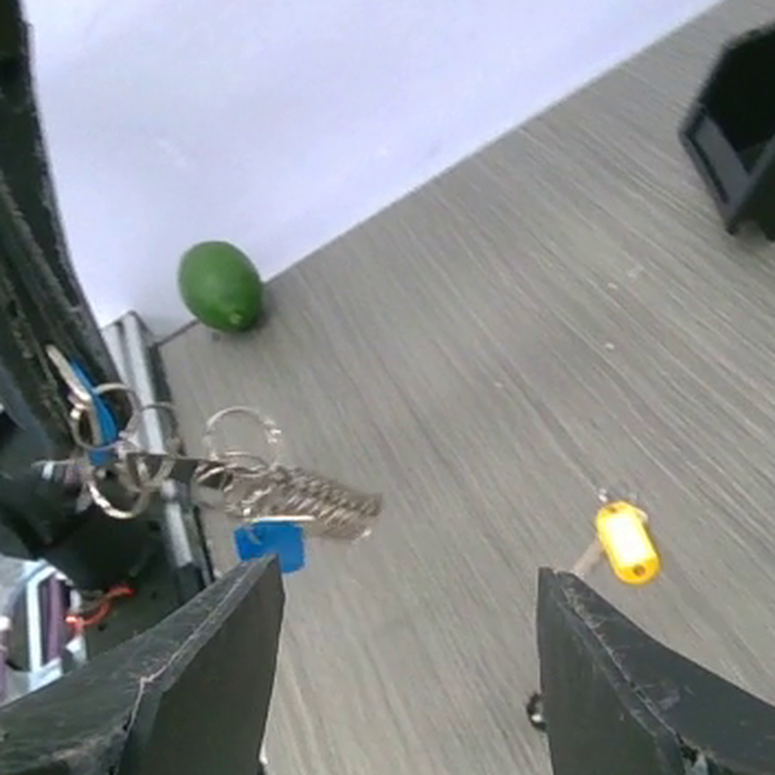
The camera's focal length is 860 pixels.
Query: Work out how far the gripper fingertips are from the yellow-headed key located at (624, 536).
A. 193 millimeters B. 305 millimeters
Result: B
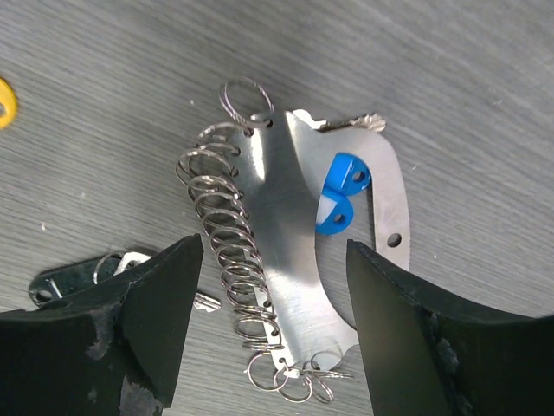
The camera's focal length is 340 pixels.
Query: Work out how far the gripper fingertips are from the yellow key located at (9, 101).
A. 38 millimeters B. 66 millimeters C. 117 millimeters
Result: C
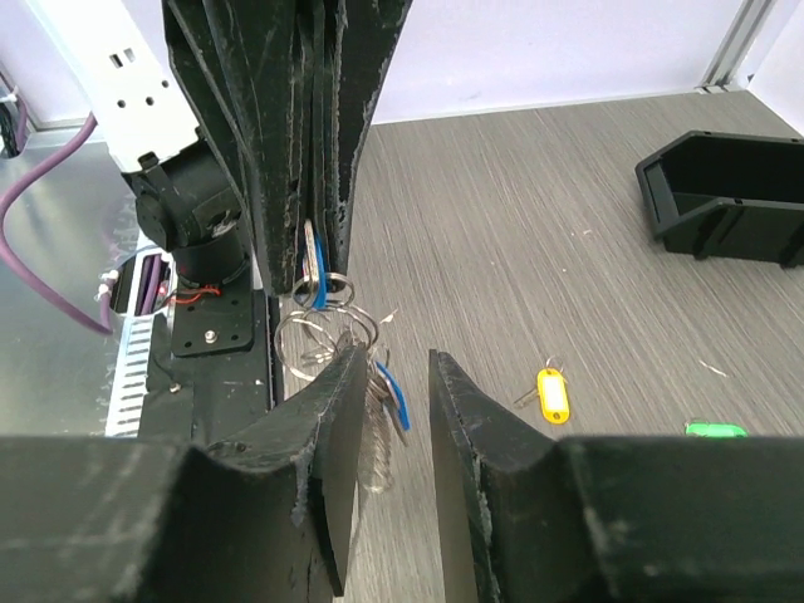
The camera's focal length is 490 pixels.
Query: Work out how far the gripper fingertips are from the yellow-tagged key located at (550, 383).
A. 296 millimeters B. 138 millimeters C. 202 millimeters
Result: A
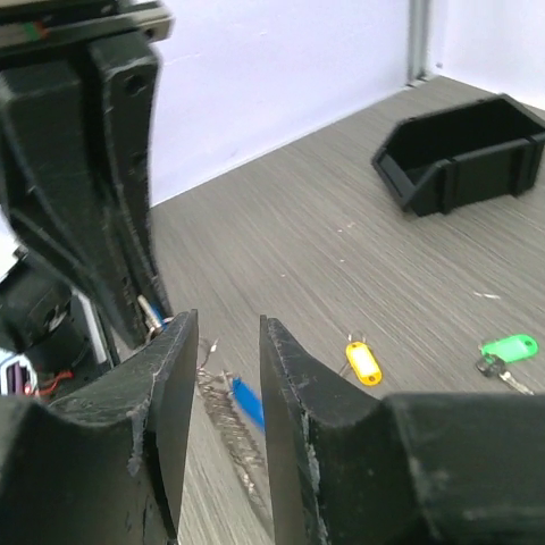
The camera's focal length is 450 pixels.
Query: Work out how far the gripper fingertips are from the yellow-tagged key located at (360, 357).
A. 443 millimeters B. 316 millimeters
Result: B
